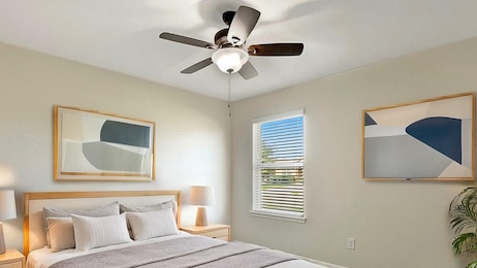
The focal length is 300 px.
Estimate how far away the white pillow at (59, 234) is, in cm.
285.0
